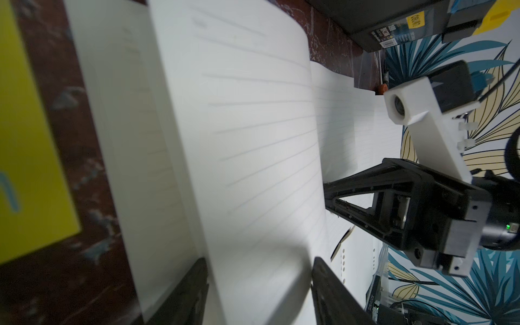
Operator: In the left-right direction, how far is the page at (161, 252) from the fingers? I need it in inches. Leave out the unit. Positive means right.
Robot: -1.7
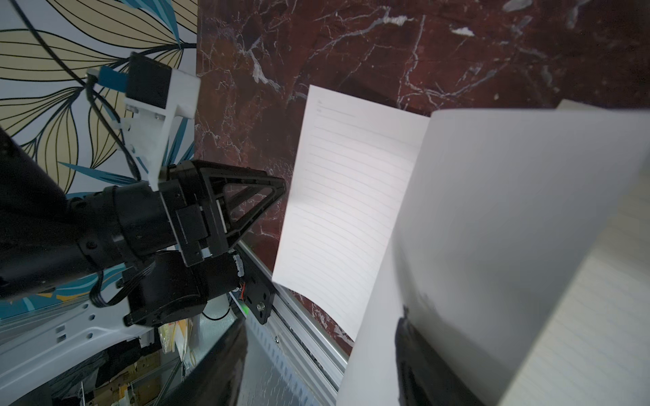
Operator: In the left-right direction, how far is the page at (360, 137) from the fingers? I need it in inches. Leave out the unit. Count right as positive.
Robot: +1.4
